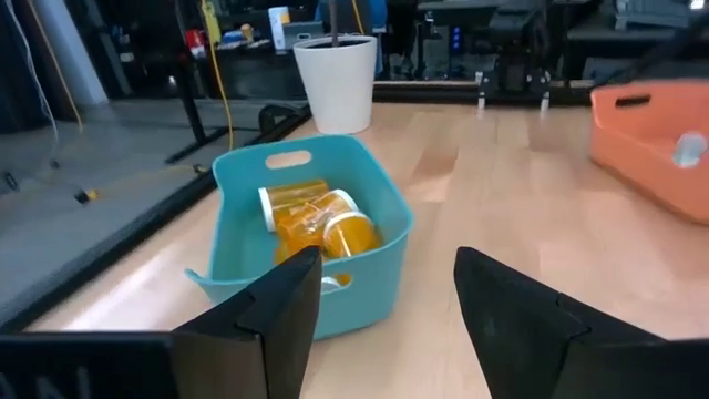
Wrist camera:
> To reach the teal bin at (356, 305), how far do I go left or right, up or down, forward or back, in inches?
left by 0.5, down by 3.6, forward by 4.2
> How far is it from the fingertips to the white cap at (267, 208), in inches? Leave out the unit.
10.5
> In the direction the gripper is pointing, how far off is the yellow bottle at (350, 237), in inches? Leave out the unit.
7.0
> The yellow bottle at (350, 237) left of the gripper? Write 1 for yes and 0 for no.
1
